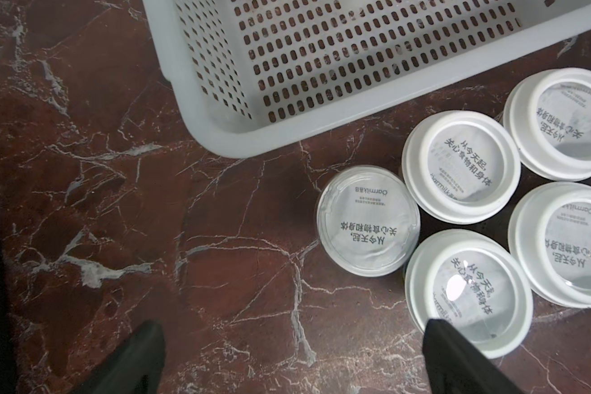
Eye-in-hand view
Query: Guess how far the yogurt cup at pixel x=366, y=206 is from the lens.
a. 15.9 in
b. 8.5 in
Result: b.
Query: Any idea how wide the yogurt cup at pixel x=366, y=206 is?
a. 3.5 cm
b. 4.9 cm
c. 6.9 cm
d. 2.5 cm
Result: c.
